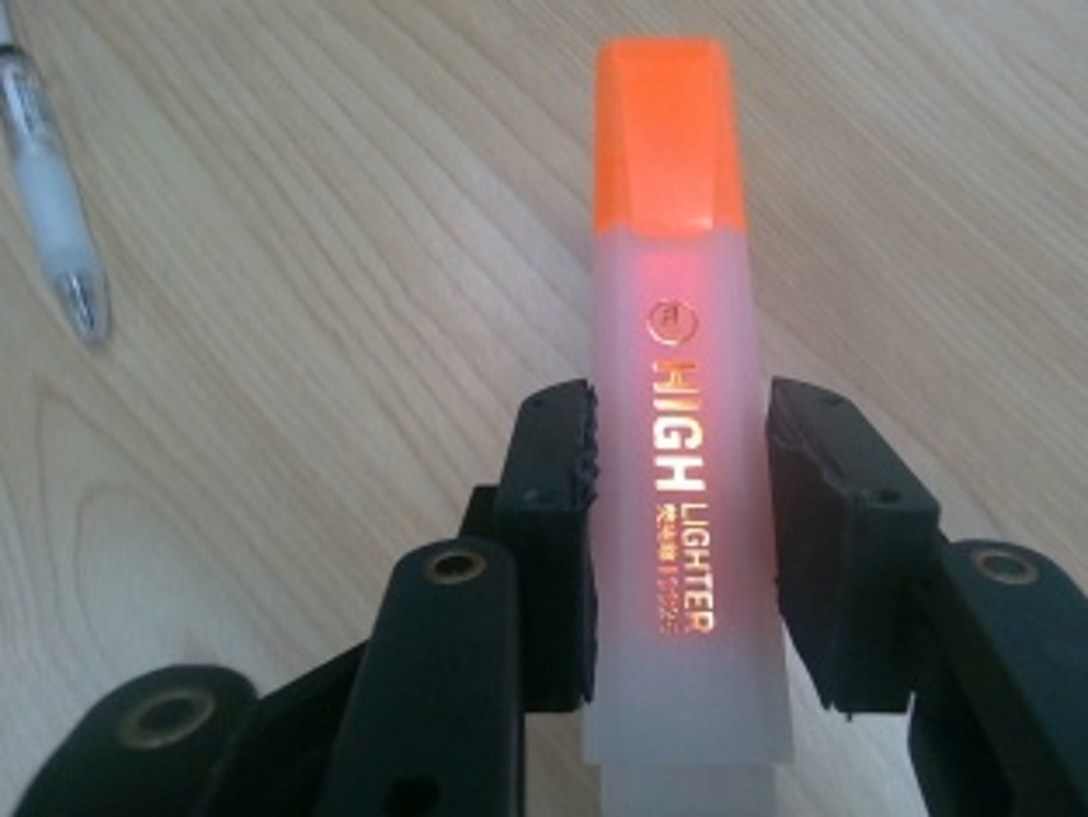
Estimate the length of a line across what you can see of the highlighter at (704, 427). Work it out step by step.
Real span: about 1.9 cm
Edge pixels: (599, 427), (762, 427)
Span in the image = 762 - 599 = 163 px
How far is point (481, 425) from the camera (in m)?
0.157
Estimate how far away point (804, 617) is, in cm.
7.8
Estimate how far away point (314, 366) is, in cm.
16.4
